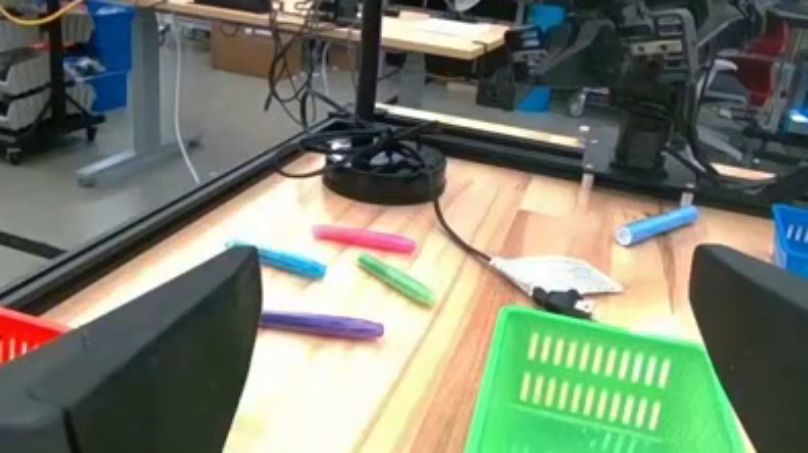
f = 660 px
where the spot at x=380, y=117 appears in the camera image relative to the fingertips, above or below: above
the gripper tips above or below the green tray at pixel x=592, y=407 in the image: above
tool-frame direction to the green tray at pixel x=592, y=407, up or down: down
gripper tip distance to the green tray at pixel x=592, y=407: 294 mm
